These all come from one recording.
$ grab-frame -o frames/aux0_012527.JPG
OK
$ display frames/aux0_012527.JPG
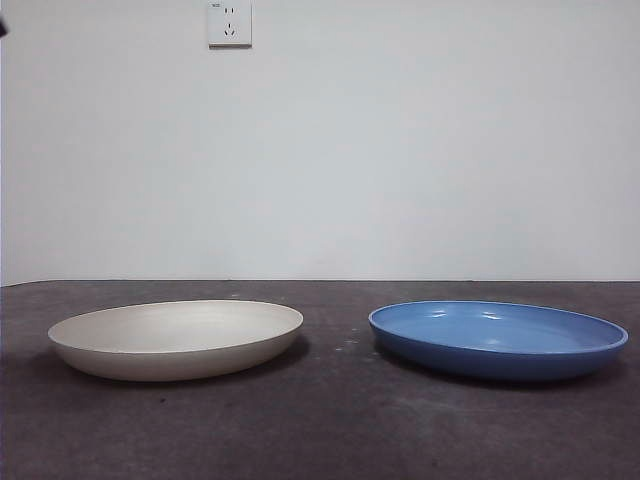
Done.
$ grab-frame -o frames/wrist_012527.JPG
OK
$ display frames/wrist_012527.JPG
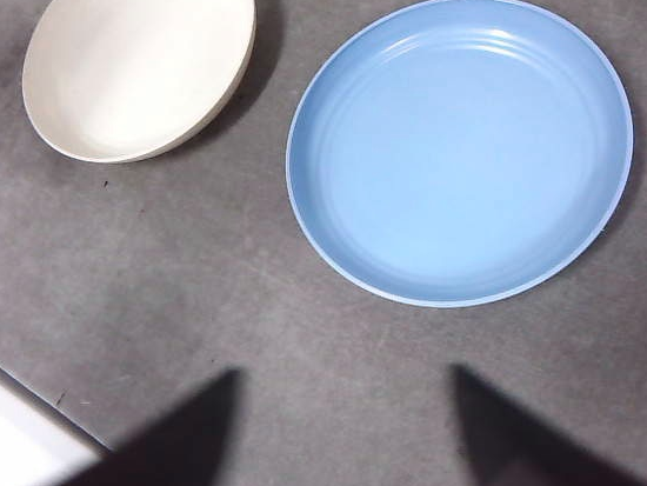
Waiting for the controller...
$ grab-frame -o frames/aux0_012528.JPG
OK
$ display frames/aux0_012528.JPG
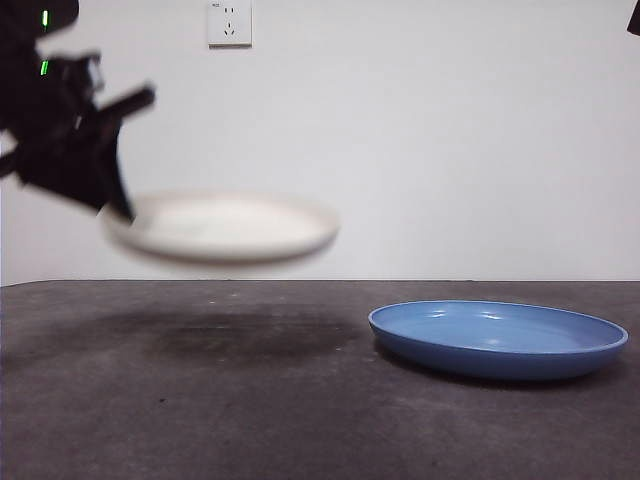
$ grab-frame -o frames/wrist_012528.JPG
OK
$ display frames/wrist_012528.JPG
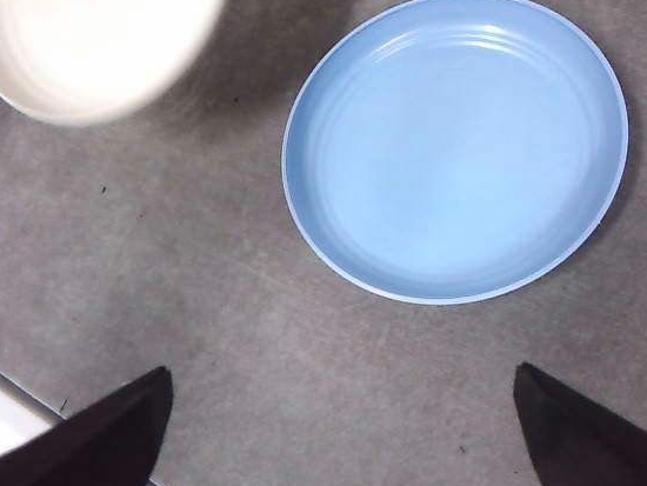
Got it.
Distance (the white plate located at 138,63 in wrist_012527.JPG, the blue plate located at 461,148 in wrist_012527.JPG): 26 cm.
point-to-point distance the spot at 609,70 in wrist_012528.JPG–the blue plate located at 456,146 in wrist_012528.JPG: 9 cm.
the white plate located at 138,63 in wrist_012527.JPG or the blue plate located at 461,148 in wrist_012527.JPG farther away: The white plate.
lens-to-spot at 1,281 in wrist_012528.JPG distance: 42 cm.
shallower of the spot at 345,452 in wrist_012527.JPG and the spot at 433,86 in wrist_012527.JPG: The spot at 345,452 in wrist_012527.JPG.
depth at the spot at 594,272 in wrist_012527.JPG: 29 cm.
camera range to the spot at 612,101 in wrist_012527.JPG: 29 cm.
